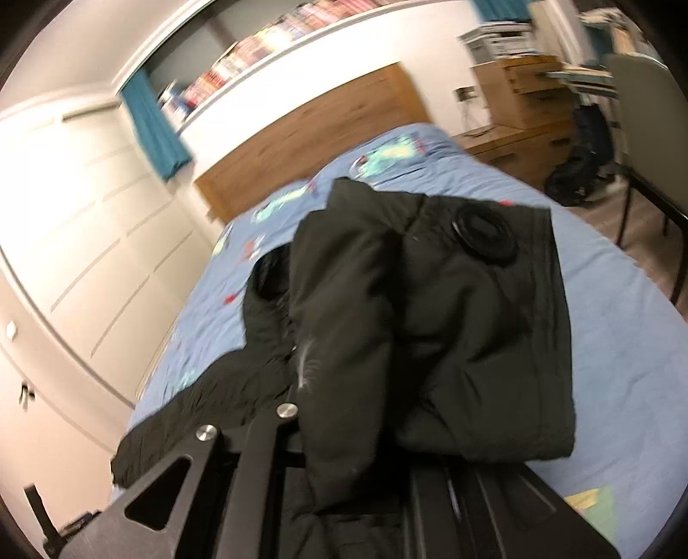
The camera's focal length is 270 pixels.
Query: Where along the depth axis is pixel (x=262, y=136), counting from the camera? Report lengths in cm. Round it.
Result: 141 centimetres.
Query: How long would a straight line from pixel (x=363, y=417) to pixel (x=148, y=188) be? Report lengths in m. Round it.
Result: Around 2.11 metres.
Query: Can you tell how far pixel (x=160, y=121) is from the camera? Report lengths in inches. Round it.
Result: 49 inches from the camera.
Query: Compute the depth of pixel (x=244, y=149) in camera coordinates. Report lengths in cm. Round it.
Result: Estimated at 146 centimetres.
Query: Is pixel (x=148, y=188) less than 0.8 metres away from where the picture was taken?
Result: No.
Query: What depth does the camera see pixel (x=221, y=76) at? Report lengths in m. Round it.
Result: 1.18 metres, roughly.
